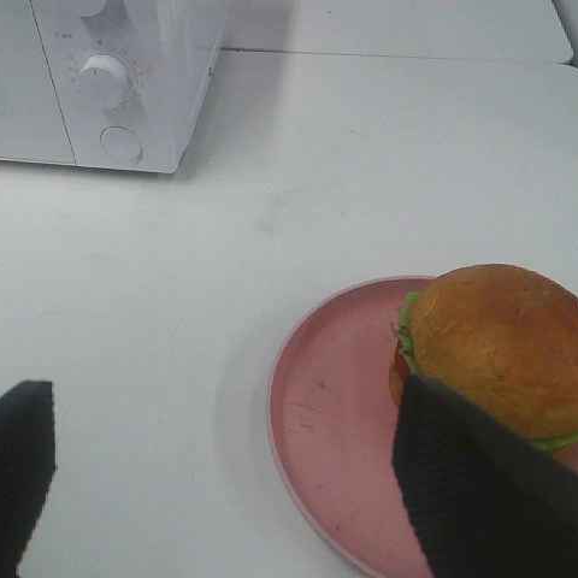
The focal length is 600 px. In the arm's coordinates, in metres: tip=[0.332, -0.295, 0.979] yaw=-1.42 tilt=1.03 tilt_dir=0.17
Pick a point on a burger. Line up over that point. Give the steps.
Burger: at (508, 342)
Spot straight below the gripper: below the picture
Gap right in the picture ≈ 0.136 m
Gap up in the picture ≈ 0.100 m
Picture right, in the arm's axes = (cos(yaw), sin(yaw)) = (cos(-1.42), sin(-1.42)) = (0.150, -0.989)
Picture up, in the arm's axes = (-sin(yaw), cos(yaw)) = (0.989, 0.150)
Move = gap right · picture right + gap up · picture up = 0.136 · (0.150, -0.989) + 0.100 · (0.989, 0.150) = (0.119, -0.120) m
New position = tip + move = (0.332, -0.295) + (0.119, -0.120) = (0.451, -0.415) m
Length of the move = √(0.119² + (-0.120)²) = 0.169 m
Lined up before the move (within 0.02 m)? 0.169 ≥ 0.02, so no
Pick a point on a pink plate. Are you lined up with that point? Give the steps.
Pink plate: at (326, 423)
Spot straight below the gripper: below the picture
Gap right in the picture ≈ 0.062 m
Gap up in the picture ≈ 0.107 m
Picture right, in the arm's axes = (cos(yaw), sin(yaw)) = (cos(-1.42), sin(-1.42)) = (0.150, -0.989)
Picture up, in the arm's axes = (-sin(yaw), cos(yaw)) = (0.989, 0.150)
Move = gap right · picture right + gap up · picture up = 0.062 · (0.150, -0.989) + 0.107 · (0.989, 0.150) = (0.115, -0.045) m
New position = tip + move = (0.332, -0.295) + (0.115, -0.045) = (0.447, -0.340) m
Length of the move = √(0.115² + (-0.045)²) = 0.123 m
Lined up (within 0.02 m)? 0.123 ≥ 0.02, so no
